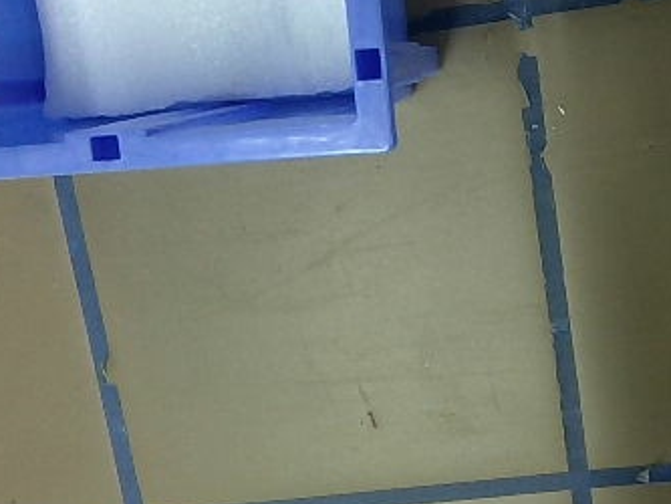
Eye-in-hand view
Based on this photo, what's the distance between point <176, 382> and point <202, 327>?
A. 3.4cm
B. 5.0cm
A.
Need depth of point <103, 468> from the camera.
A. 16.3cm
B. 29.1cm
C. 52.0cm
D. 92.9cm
C.
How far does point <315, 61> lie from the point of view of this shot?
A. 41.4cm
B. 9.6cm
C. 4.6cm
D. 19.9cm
A.
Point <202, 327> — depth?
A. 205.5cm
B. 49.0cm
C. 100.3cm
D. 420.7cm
B.
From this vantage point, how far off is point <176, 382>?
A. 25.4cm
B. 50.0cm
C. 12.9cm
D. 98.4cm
B.
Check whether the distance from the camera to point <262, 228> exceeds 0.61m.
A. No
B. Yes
A.
